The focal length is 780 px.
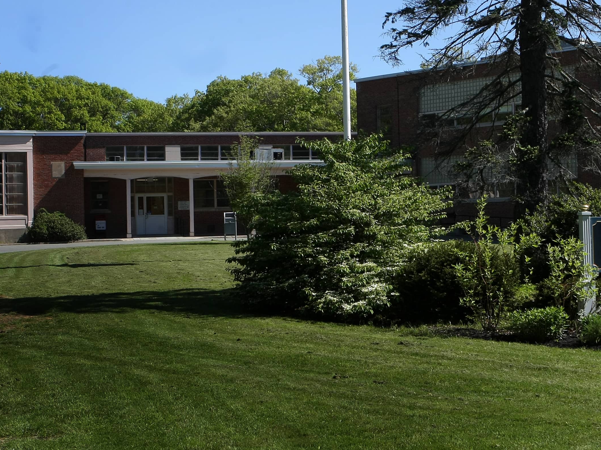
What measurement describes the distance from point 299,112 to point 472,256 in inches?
2101

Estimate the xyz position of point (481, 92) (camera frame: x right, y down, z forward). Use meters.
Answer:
(3.63, -2.65, 15.52)

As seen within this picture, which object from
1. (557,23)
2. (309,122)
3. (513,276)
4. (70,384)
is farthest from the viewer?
(309,122)

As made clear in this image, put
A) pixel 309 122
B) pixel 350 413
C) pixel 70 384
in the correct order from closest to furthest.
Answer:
pixel 350 413 → pixel 70 384 → pixel 309 122

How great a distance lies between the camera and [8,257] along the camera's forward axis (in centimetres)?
2496

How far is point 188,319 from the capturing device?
11.0 m

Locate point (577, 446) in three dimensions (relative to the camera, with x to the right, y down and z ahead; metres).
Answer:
(1.81, 1.45, 5.07)

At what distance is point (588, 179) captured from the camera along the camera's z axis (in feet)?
105

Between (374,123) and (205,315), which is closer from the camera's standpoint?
(205,315)

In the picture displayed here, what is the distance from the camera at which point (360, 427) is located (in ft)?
18.4

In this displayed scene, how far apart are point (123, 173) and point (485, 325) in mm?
31957

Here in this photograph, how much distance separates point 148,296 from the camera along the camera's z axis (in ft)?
45.9

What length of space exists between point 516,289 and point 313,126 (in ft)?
176

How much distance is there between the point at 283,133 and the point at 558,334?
3565 cm

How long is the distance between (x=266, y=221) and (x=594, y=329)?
541cm

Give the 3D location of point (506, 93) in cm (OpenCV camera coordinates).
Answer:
(423, -270, 1593)

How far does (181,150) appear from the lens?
1693 inches

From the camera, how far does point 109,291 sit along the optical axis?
15.0 m

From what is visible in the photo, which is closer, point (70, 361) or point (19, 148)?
point (70, 361)

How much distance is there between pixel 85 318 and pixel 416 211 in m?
5.15

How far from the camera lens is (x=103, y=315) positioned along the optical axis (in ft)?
37.9

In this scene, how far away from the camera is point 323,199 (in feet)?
38.3

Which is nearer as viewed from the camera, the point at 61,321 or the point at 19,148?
the point at 61,321
